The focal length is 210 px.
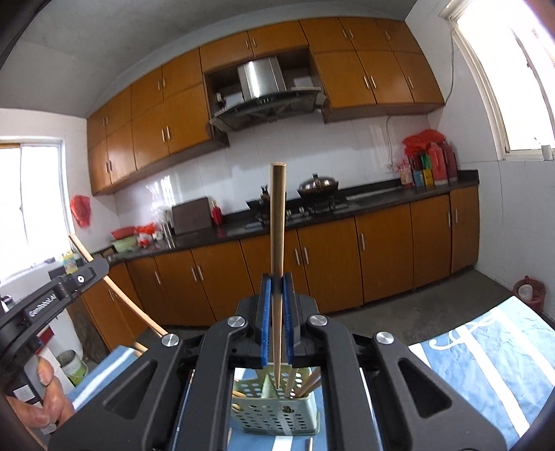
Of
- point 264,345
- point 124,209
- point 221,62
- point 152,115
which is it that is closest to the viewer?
point 264,345

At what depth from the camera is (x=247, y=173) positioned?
6.191 ft

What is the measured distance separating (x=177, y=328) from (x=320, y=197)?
1.67 metres

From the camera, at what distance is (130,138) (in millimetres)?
1544

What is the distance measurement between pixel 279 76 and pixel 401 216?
1396 mm

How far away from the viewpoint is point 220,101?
5.539ft

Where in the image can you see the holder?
[274,413]

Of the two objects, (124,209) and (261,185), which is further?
(124,209)

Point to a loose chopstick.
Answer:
[310, 444]

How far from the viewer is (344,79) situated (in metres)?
1.31

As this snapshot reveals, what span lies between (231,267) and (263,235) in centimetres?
32.9

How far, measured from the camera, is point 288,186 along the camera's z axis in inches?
73.65

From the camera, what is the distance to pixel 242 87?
1.46m

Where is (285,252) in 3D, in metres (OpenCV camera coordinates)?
(0.051, 0.173, 1.384)

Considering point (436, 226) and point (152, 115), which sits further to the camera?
point (152, 115)

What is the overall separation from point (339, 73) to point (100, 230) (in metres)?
2.81

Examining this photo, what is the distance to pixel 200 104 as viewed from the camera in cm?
144.0

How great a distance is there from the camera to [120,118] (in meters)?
1.51

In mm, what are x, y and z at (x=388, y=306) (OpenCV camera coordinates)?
(825, 606, 1358)
